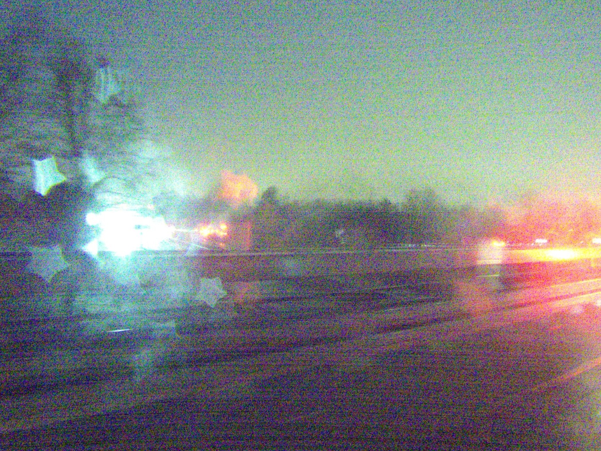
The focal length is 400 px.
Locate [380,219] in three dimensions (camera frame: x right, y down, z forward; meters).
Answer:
(12.35, -0.91, 62.86)

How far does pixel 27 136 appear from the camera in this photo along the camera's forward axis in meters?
17.3

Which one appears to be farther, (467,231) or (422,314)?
(467,231)

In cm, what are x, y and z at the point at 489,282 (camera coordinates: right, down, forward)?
(201, 59, 439)

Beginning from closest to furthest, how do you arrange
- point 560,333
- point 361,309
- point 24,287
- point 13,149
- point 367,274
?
point 24,287 → point 367,274 → point 361,309 → point 560,333 → point 13,149

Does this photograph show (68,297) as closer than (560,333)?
Yes

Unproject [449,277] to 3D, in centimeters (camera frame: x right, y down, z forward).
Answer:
(158, 53, 434)

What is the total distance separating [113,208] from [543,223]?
69.5 metres

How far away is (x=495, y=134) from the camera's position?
14.4ft

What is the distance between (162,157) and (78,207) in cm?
505

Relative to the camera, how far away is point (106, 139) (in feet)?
65.1

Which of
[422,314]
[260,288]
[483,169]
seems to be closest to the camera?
[260,288]

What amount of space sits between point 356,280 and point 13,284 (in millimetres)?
2478

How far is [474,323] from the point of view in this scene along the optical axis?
4.38 meters

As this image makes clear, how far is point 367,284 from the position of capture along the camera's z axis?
11.7ft

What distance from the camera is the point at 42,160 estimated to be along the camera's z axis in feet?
53.6

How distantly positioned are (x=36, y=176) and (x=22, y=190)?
213 centimetres

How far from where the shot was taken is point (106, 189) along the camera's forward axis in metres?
17.9

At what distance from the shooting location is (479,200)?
15.0 ft

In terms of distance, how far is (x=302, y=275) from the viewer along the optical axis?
313 cm

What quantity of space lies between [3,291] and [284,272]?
1764 millimetres

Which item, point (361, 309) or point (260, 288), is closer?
point (260, 288)

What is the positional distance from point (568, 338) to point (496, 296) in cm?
190
